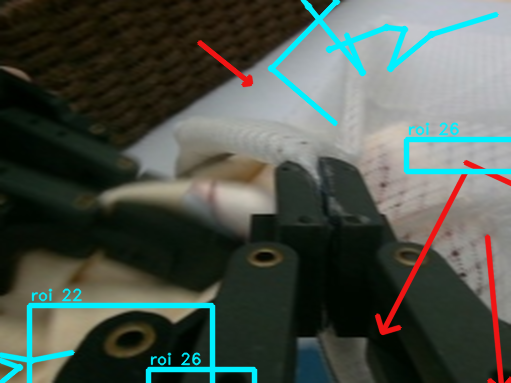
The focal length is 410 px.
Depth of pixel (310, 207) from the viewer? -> Approximately 0.087 metres
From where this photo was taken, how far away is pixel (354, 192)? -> Approximately 0.093 metres
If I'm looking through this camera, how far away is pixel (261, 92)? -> Approximately 0.345 metres
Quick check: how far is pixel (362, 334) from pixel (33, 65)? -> Approximately 0.267 metres
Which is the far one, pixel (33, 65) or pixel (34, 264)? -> Pixel (33, 65)
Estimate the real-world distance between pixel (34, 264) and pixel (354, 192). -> Approximately 0.105 metres
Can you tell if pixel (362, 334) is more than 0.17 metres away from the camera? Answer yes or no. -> No
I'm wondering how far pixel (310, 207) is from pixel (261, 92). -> Approximately 0.272 metres
